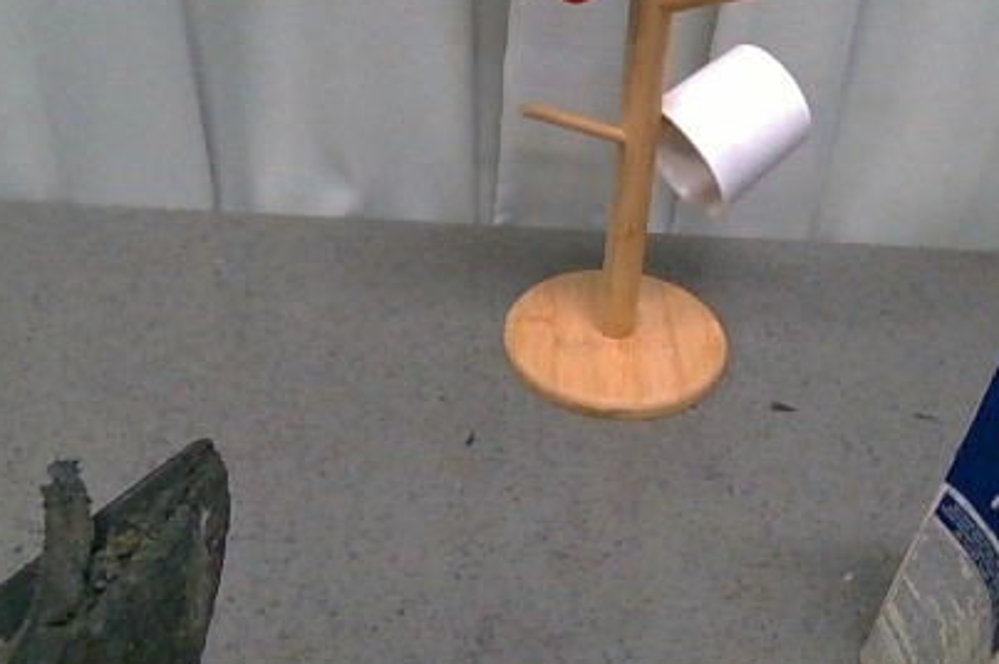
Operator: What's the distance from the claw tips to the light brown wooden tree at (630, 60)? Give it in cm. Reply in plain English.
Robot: The light brown wooden tree at (630, 60) is located 39.3 cm from the end effector's fingertips.
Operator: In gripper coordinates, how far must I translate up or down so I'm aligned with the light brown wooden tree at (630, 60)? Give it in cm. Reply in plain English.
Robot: The gripper's vertical error to the light brown wooden tree at (630, 60), expressed in its own frame, is 7.1 cm down.
